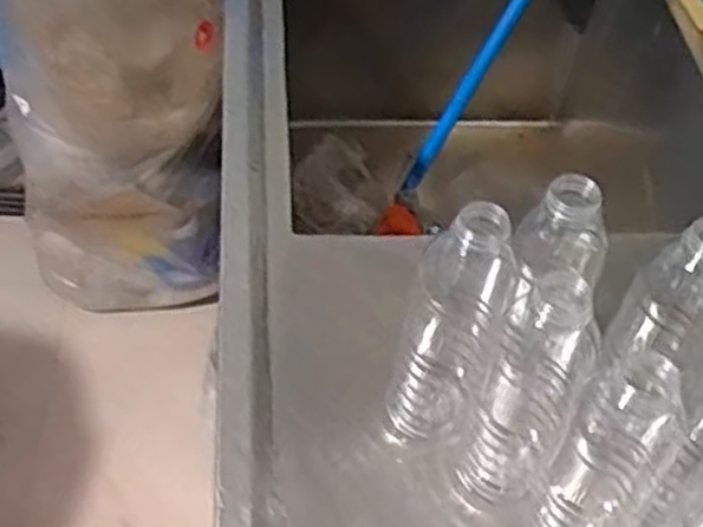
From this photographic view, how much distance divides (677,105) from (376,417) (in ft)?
1.922

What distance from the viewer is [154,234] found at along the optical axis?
148.4 cm

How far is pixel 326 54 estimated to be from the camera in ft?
3.678

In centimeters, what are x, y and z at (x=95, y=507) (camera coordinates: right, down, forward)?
(-46.1, 43.9, 156.7)

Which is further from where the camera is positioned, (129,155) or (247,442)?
(129,155)

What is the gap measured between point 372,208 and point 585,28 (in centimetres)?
37.9

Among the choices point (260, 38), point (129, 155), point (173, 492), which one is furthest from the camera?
point (173, 492)

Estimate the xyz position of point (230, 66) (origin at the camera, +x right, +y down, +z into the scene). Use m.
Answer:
(-0.117, -0.190, 0.845)

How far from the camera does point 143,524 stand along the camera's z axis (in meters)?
1.566

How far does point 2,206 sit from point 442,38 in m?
1.285

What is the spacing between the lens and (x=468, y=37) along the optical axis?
1214 mm

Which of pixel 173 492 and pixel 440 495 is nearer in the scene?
pixel 440 495

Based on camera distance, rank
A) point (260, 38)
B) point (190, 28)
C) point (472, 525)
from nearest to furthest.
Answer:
1. point (472, 525)
2. point (260, 38)
3. point (190, 28)

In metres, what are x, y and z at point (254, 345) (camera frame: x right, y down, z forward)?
(-0.071, 0.060, 0.642)

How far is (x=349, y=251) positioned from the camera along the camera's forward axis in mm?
718

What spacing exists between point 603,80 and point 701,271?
81.5 cm

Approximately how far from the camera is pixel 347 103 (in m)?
1.182

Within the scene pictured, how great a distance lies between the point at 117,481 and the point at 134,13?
875mm

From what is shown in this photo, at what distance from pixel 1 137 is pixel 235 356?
4.829ft

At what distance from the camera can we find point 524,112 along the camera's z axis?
127.3 cm

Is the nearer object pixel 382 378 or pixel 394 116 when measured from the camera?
pixel 382 378

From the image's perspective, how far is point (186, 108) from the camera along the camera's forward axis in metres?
1.274

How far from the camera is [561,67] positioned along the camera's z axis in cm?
124.4
